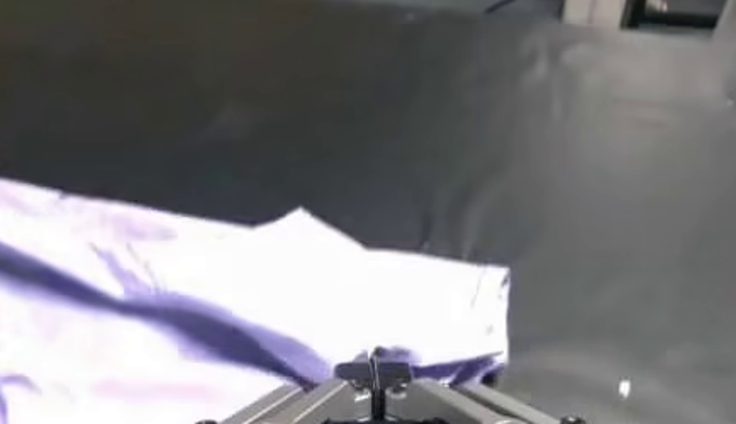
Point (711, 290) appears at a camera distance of 311 mm.
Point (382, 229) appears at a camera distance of 356 mm.
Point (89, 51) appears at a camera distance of 555 mm.
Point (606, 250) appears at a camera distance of 336 mm.
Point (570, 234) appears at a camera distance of 346 mm.
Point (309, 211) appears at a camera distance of 371 mm.
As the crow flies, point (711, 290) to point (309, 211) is 240 mm.
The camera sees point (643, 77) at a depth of 469 mm.
